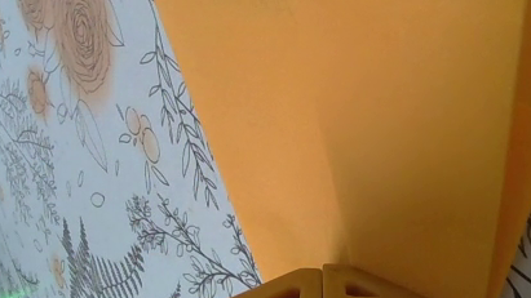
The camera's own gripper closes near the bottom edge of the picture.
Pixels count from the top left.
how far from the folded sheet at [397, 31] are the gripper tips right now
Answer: 5.1 centimetres
